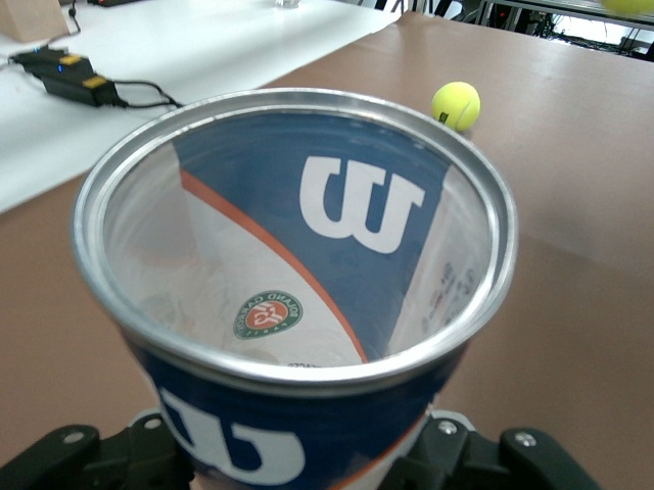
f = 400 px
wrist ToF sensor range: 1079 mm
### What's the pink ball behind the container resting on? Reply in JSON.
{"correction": "the ball is yellow-green, not pink", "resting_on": "brown table surface"}

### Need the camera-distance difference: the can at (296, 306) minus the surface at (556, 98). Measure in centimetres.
-55 cm

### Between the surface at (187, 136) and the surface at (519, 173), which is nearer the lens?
the surface at (187, 136)

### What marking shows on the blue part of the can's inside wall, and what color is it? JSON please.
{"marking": "large W-shaped letter logo", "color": "white"}

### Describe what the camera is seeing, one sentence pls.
A gripper holds an open clear-walled tennis ball can with a blue, white and orange label above a brown table, with a tennis ball behind it and black cabled electronics on a white surface at the upper left.

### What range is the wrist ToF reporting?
The wrist ToF reports 1079 mm.

